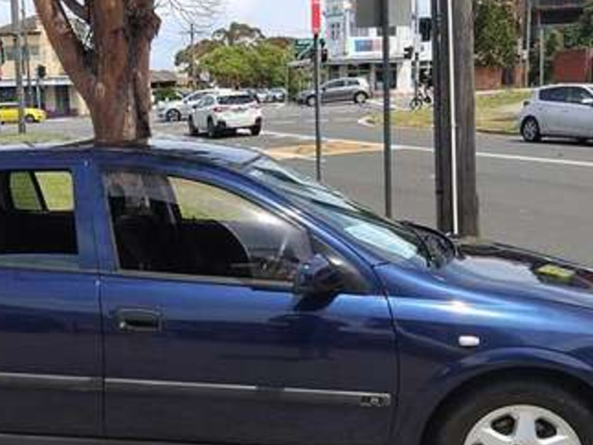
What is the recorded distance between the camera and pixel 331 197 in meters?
4.54

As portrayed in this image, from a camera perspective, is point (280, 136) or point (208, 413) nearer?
point (208, 413)

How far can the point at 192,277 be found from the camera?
12.6 ft

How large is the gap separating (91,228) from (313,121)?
116 feet

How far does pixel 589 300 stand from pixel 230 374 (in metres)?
1.48

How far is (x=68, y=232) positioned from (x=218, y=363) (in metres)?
0.89

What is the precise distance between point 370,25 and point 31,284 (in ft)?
15.8

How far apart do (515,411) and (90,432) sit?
1736mm

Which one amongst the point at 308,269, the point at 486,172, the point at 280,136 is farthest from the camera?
the point at 280,136

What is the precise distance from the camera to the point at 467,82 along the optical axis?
6995 mm

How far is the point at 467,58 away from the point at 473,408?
381 centimetres

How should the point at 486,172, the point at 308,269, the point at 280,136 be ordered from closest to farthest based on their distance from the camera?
the point at 308,269 → the point at 486,172 → the point at 280,136

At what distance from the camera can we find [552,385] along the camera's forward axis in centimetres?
375

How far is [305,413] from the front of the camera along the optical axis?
3766 millimetres

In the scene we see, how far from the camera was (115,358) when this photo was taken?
378cm

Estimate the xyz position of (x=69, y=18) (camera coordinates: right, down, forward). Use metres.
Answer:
(-2.07, -1.87, 8.40)

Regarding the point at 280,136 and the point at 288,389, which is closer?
the point at 288,389

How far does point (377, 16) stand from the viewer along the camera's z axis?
7690 millimetres

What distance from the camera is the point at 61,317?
12.4ft

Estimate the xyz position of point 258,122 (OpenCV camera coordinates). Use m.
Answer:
(-1.28, -3.37, 31.32)

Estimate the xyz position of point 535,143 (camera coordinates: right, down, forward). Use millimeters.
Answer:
(5846, -1931, 23652)

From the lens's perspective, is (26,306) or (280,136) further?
(280,136)

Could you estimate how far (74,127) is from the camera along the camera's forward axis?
50.7 metres
